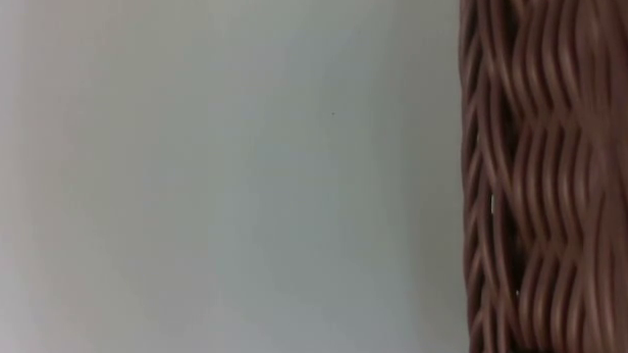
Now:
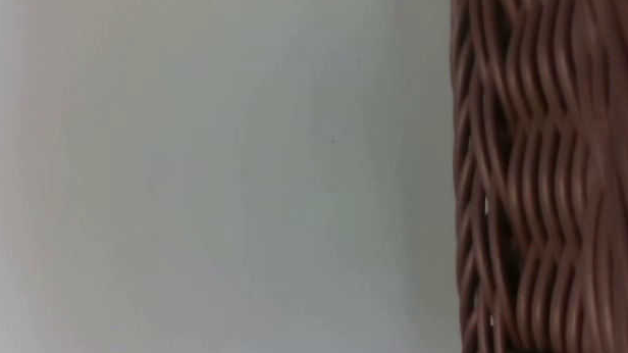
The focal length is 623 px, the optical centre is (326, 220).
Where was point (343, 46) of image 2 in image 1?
[346, 16]
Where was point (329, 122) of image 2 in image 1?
[332, 94]
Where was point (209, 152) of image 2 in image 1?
[210, 124]
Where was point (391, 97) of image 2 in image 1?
[396, 69]
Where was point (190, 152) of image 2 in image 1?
[190, 123]
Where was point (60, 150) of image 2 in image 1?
[59, 120]
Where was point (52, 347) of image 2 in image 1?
[53, 319]
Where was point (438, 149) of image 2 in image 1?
[443, 122]
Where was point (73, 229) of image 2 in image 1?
[73, 200]
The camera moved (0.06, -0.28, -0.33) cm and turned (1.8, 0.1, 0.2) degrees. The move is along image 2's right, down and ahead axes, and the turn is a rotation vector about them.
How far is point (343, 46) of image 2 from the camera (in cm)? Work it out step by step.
In image 1: (346, 16)
Lens distortion: small
Corrected for the turn = (346, 16) rotated by (-1.8, -0.1, -0.2) degrees = (344, 37)
Parallax in y = 37 - 46 = -9 px, too small to triangulate
Estimated depth: about 30.4 cm
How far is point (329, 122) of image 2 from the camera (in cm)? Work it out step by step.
In image 1: (332, 94)
Lens distortion: small
Corrected for the turn = (332, 94) rotated by (-1.8, -0.1, -0.2) degrees = (330, 114)
Parallax in y = 114 - 122 = -8 px, too small to triangulate
Estimated depth: about 29.9 cm
